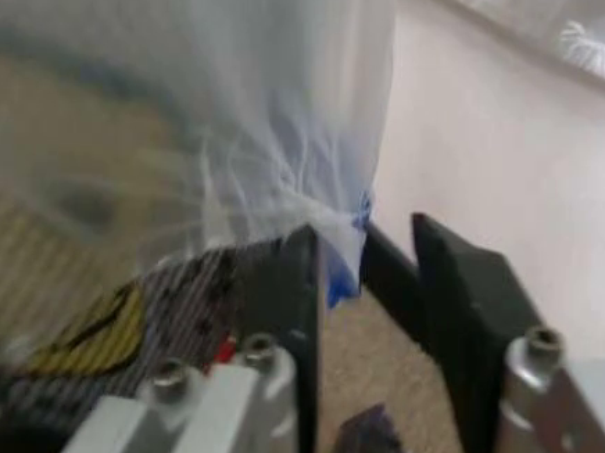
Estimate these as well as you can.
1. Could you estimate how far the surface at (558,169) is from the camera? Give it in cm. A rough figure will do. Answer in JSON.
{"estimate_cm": 31}
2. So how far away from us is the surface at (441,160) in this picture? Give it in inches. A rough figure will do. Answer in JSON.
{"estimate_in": 15}
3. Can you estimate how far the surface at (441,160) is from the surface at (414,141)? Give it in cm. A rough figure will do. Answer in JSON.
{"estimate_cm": 3}
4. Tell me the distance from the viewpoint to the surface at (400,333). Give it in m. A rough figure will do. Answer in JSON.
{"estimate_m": 0.43}
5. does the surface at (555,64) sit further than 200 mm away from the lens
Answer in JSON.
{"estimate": true}
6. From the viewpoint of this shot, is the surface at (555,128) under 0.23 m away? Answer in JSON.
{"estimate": false}
